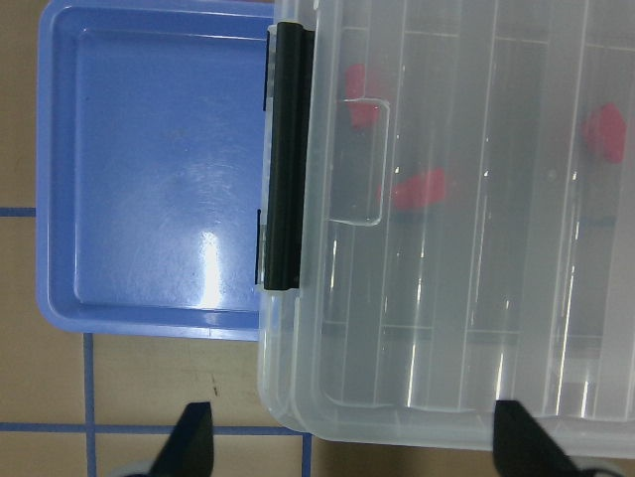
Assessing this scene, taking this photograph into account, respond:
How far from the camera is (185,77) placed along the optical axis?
47.3cm

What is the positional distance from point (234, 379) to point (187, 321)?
85 millimetres

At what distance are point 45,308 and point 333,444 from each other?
33.6 centimetres

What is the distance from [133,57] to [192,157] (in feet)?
0.38

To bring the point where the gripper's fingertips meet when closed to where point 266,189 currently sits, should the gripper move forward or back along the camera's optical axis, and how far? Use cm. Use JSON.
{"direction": "forward", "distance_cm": 15.5}

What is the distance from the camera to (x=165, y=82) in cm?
47.3

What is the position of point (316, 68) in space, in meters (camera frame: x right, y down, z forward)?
(-0.004, -0.115, 0.311)

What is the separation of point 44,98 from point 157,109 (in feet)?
0.34

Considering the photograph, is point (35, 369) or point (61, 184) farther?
point (35, 369)

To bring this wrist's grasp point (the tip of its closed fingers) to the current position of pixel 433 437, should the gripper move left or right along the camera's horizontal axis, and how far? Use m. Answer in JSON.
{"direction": "right", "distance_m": 0.066}

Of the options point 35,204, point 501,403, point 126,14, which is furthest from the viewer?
point 35,204

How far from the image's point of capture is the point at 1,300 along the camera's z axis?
49.1cm

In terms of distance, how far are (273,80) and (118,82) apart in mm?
247

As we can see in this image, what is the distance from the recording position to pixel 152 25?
0.46m

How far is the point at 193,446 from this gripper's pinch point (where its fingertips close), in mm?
59

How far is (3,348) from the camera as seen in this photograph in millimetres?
496

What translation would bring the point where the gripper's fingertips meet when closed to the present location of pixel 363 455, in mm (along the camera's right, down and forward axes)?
(35, 183, 350)

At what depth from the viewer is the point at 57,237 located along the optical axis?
1.533 feet

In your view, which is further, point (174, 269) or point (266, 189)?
point (174, 269)

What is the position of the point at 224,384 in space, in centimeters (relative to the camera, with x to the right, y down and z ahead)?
(-10.6, 16.0, 50.2)

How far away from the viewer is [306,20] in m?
0.31

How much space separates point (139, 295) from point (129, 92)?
0.696 ft

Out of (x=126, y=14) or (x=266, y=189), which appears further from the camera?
(x=126, y=14)

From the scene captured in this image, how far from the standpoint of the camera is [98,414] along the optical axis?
0.50m

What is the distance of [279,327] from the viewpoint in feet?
1.05

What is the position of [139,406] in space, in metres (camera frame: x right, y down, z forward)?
(-0.200, 0.185, 0.503)

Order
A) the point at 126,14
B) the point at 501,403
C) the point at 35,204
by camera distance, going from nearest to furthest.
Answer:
the point at 501,403, the point at 126,14, the point at 35,204
